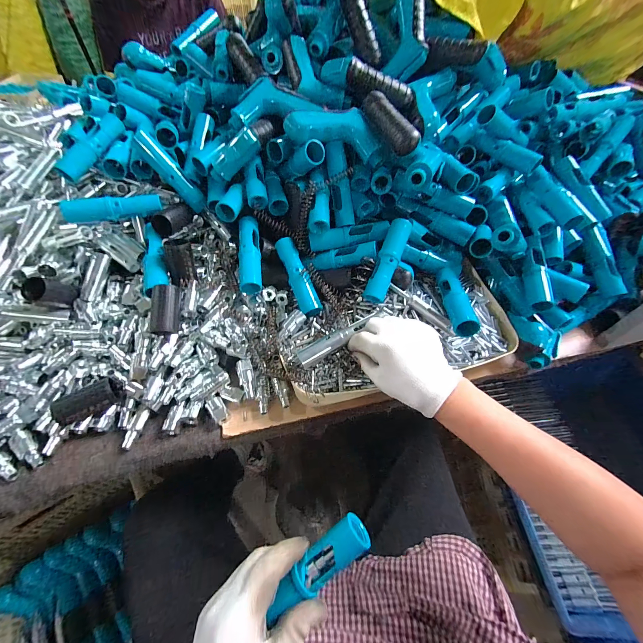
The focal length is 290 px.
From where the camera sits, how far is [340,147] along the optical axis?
43.7cm

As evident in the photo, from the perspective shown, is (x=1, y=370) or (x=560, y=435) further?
(x=560, y=435)

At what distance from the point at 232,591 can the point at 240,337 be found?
252 millimetres

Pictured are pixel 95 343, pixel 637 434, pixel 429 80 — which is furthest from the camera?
pixel 637 434

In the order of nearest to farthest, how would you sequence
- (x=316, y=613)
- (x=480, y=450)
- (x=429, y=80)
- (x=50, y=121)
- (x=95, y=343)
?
1. (x=316, y=613)
2. (x=480, y=450)
3. (x=95, y=343)
4. (x=429, y=80)
5. (x=50, y=121)

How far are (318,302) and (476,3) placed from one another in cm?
56.6

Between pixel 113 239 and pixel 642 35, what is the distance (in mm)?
1294

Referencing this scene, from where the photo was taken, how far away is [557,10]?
1.749 feet

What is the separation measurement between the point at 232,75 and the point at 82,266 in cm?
42.5

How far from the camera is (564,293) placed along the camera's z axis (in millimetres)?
446

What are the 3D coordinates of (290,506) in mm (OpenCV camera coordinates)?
(-91, 549, 860)

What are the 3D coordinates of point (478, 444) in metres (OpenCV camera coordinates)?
(0.165, 0.129, 0.303)

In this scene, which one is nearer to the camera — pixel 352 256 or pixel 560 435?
pixel 352 256

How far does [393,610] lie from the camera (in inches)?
13.92

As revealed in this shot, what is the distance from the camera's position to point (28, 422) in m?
0.37

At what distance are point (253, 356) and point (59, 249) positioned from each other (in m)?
0.34

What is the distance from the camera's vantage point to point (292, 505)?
2.821 ft

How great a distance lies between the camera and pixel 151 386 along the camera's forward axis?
1.242 feet

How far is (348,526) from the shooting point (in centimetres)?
25.2

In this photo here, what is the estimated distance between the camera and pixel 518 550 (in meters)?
0.60

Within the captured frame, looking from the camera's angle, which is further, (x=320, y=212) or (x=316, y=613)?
(x=320, y=212)

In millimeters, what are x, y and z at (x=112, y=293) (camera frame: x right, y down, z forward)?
(-314, -42, 434)

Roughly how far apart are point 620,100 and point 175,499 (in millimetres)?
1236
